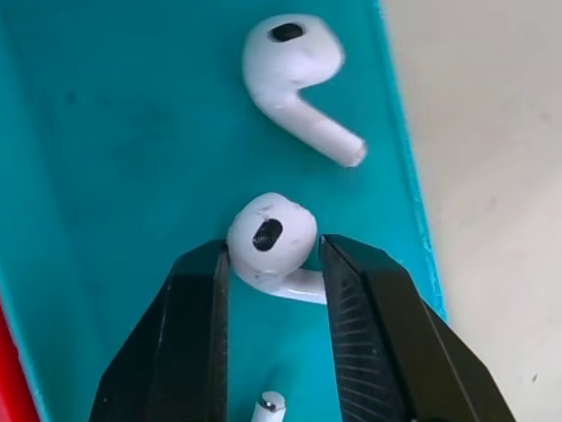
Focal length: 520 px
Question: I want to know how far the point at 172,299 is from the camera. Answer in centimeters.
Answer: 7.3

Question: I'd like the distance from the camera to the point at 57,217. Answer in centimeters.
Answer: 9.9

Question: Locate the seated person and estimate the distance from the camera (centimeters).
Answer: Not in frame

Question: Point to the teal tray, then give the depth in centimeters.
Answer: 72,134, 10.0 centimeters

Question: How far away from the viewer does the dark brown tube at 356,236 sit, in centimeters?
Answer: Not visible

